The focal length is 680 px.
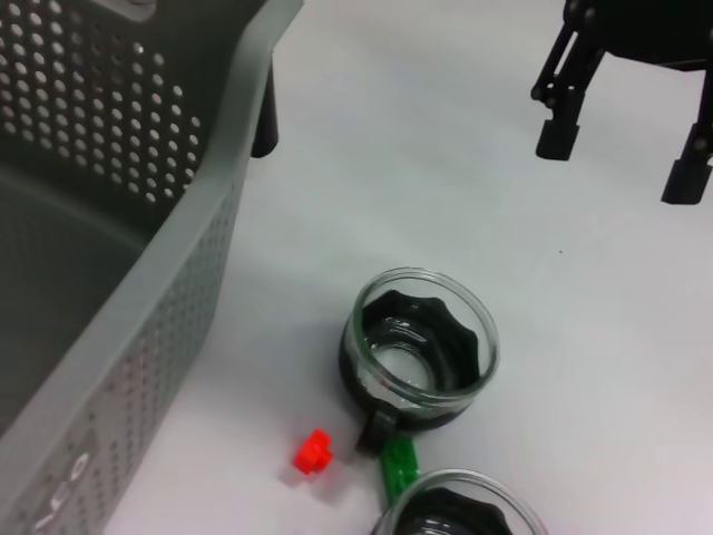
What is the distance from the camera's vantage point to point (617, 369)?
1.339ft

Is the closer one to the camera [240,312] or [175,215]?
[175,215]

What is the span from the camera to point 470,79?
1.832 ft

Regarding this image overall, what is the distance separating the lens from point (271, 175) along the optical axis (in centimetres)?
43.3

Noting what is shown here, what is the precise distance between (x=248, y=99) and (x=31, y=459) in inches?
4.31

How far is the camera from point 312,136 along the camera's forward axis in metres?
0.466

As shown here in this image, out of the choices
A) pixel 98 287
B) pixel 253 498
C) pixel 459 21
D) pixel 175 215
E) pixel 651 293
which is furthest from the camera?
pixel 459 21

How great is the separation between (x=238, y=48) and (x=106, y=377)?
0.313ft

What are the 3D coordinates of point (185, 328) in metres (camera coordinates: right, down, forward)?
(-0.065, 0.022, 0.270)

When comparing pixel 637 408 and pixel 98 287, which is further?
pixel 637 408

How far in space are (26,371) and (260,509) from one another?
124 millimetres

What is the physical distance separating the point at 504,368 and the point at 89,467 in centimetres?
24.5

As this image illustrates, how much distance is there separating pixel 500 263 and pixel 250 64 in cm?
28.2

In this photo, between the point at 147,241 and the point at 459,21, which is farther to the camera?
the point at 459,21

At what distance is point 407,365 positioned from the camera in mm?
367

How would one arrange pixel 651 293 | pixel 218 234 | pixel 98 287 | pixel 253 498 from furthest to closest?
pixel 651 293 → pixel 98 287 → pixel 253 498 → pixel 218 234

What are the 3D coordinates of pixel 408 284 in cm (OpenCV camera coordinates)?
(3.1, 0.7, 35.8)

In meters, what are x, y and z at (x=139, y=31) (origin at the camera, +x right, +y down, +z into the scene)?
(-0.087, -0.100, 0.285)

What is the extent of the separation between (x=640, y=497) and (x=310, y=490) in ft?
0.577

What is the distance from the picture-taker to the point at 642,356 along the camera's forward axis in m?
0.420

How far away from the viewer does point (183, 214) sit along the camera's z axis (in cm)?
19.0

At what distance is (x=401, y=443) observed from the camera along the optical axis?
0.332 meters

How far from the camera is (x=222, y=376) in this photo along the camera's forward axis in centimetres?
33.9
